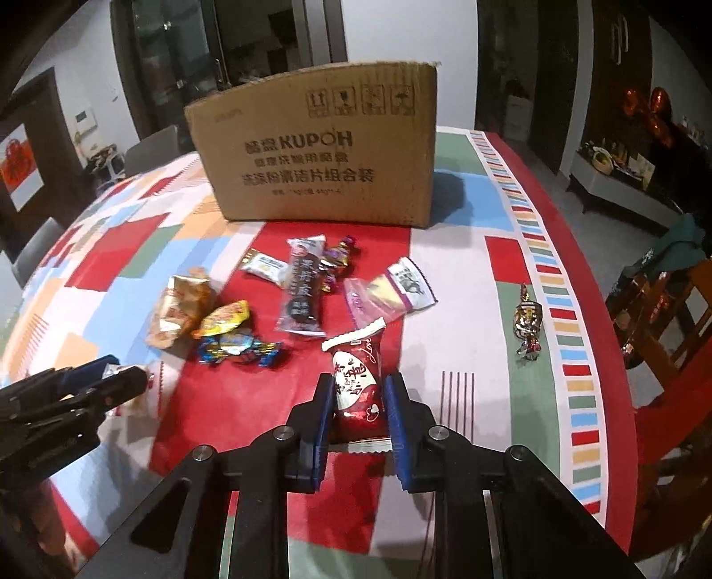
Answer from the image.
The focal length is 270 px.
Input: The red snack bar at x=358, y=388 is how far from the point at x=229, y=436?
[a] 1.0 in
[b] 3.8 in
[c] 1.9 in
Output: [b] 3.8 in
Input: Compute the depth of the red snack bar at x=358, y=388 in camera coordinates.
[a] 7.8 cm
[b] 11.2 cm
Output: [b] 11.2 cm
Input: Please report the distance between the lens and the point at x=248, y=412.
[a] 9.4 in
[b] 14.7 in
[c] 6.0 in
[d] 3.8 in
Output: [c] 6.0 in
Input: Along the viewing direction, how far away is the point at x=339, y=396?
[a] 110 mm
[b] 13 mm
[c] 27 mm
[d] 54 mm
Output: [a] 110 mm
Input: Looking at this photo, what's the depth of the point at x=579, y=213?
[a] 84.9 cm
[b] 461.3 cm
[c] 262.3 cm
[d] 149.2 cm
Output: [d] 149.2 cm
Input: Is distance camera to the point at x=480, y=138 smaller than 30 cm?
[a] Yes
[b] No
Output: [b] No
